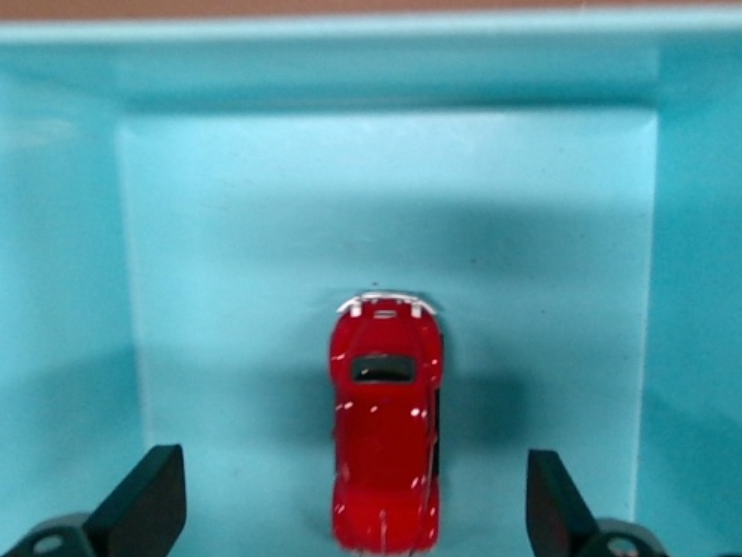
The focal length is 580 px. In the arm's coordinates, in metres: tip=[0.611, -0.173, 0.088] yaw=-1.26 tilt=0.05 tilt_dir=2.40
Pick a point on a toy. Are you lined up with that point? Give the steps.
Toy: pixel (387, 339)
Going straight down, the gripper lands at: (374, 394)
Error right in the picture: about 0.005 m
Error up in the picture: about 0.019 m
Picture right, in the arm's axes = (cos(yaw), sin(yaw)) = (cos(-1.26), sin(-1.26)) = (0.306, -0.952)
Picture up, in the arm's axes = (-sin(yaw), cos(yaw)) = (0.952, 0.306)
Move = error right * picture right + error up * picture up = 0.005 * (0.306, -0.952) + 0.019 * (0.952, 0.306) = (0.020, 0.001) m
Goal = tip + move = (0.611, -0.173) + (0.020, 0.001) = (0.631, -0.172) m
Length of the move = sqrt(0.020^2 + 0.001^2) = 0.02002 m
Lined up (within 0.02 m)? 0.02002 >= 0.02, so no
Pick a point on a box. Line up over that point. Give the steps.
Box: pixel (622, 196)
Going straight down, the gripper lands at: (374, 394)
Error right in the picture: about 0.100 m
Error up in the picture: about 0.071 m
Picture right, in the arm's axes = (cos(yaw), sin(yaw)) = (cos(-1.26), sin(-1.26)) = (0.306, -0.952)
Picture up, in the arm's axes = (-sin(yaw), cos(yaw)) = (0.952, 0.306)
Move = error right * picture right + error up * picture up = 0.100 * (0.306, -0.952) + 0.071 * (0.952, 0.306) = (0.098, -0.073) m
Goal = tip + move = (0.611, -0.173) + (0.098, -0.073) = (0.709, -0.246) m
Length of the move = sqrt(0.098^2 + (-0.073)^2) = 0.122 m
Already lined up (within 0.02 m)? 0.122 >= 0.02, so no
